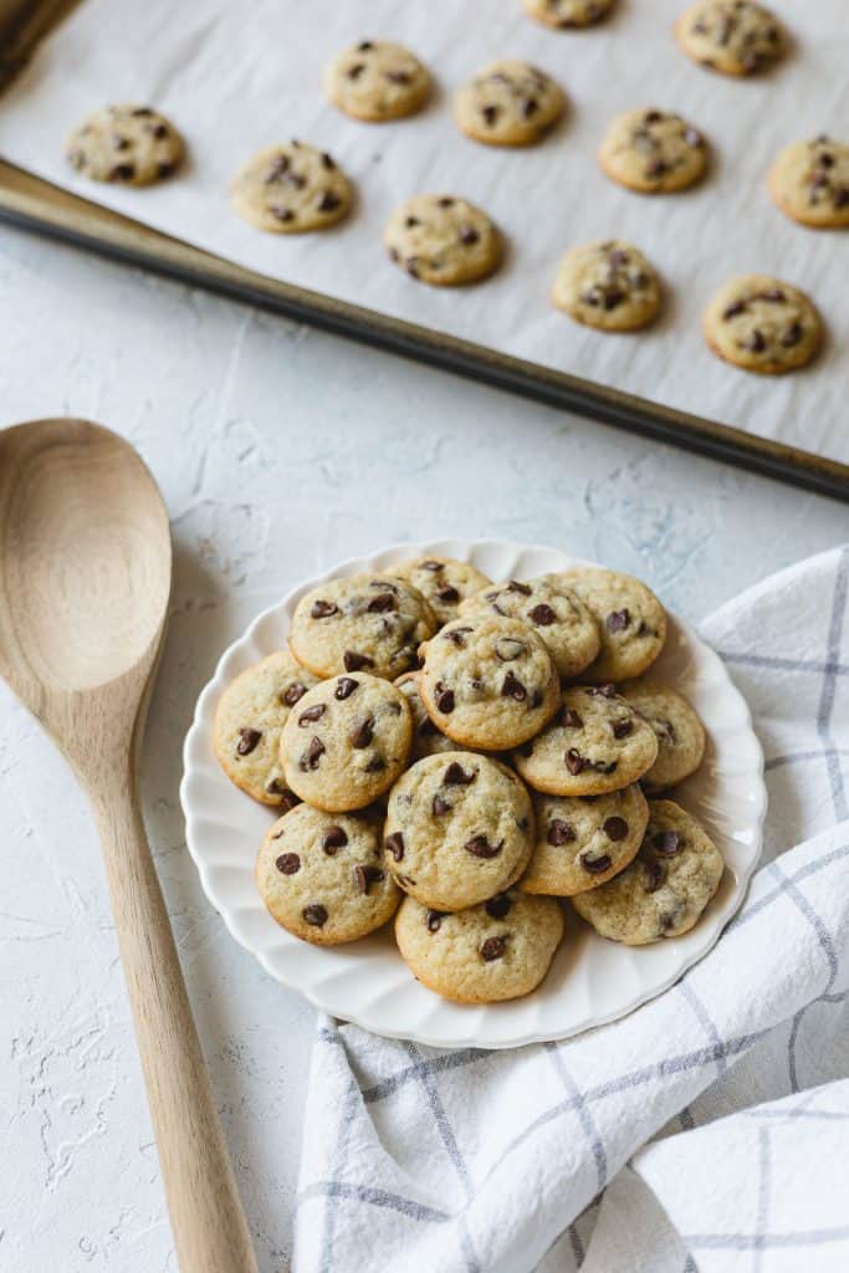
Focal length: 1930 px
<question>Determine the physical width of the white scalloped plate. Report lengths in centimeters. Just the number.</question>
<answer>17.2</answer>
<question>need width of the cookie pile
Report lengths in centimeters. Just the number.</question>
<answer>15.2</answer>
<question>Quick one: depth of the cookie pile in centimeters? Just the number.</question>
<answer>58.3</answer>
